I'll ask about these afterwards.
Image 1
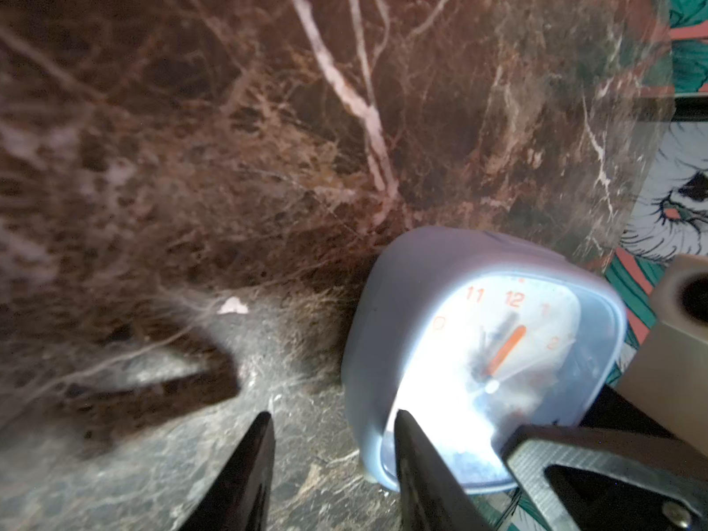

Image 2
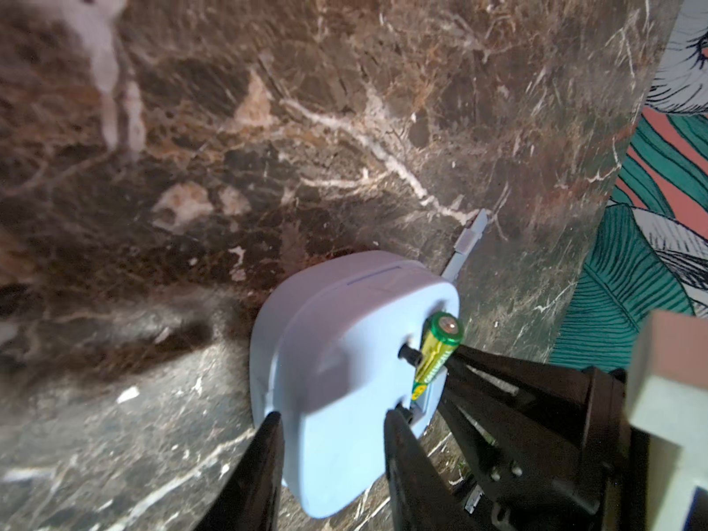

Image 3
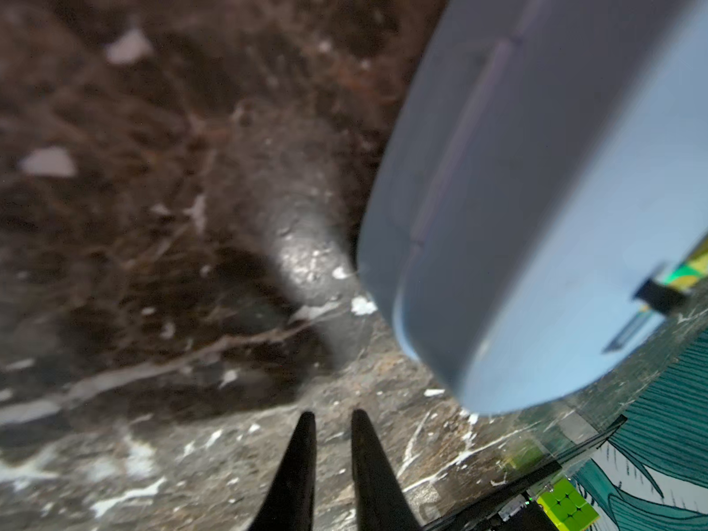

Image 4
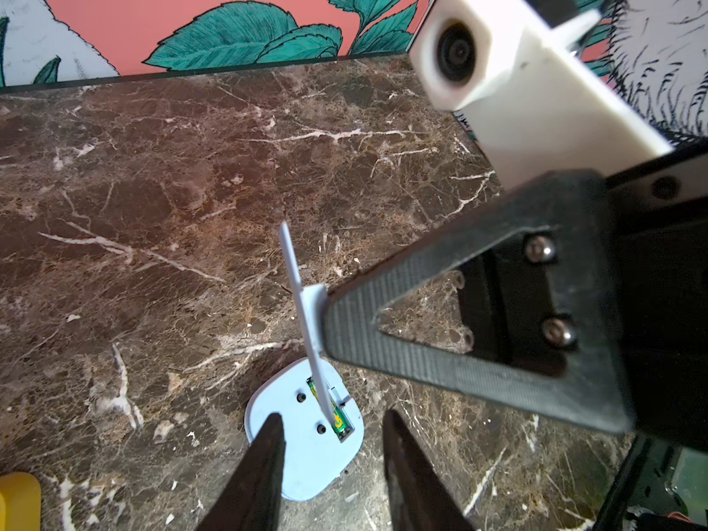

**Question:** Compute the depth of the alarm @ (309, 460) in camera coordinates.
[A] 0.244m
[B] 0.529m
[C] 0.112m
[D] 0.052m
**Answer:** [A]

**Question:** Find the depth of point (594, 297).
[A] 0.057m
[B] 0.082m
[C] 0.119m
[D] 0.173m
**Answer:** [B]

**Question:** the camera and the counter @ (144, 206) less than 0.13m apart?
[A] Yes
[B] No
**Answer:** [B]

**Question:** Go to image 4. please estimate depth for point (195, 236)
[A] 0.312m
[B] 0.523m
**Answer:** [A]

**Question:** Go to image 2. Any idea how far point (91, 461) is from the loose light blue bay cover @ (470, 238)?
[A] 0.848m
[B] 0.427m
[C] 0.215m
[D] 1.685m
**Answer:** [C]

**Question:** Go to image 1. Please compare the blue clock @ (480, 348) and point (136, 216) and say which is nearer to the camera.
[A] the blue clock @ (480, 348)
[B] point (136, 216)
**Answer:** [B]

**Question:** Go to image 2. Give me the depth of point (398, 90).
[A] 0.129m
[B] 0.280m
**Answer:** [A]

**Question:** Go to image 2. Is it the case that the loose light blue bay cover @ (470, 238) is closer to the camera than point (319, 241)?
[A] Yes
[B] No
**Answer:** [B]

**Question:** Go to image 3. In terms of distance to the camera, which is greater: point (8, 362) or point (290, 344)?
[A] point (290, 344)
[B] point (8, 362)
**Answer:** [A]

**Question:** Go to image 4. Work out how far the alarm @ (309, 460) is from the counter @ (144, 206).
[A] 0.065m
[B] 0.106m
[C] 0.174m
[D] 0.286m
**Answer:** [D]

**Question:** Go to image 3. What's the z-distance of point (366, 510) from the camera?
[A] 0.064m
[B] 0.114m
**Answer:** [A]

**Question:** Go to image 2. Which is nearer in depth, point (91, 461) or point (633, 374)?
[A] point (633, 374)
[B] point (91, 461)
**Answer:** [B]

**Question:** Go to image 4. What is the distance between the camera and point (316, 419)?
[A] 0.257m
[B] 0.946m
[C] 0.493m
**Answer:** [A]

